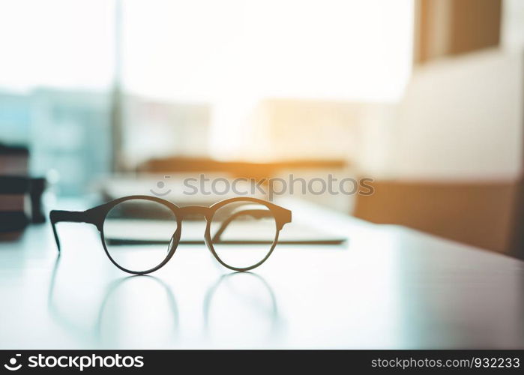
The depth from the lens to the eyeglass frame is 41.6 cm.
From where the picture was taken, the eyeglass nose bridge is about 41.6 cm away.
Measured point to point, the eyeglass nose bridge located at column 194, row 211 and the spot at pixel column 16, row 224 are 20.6 cm apart.
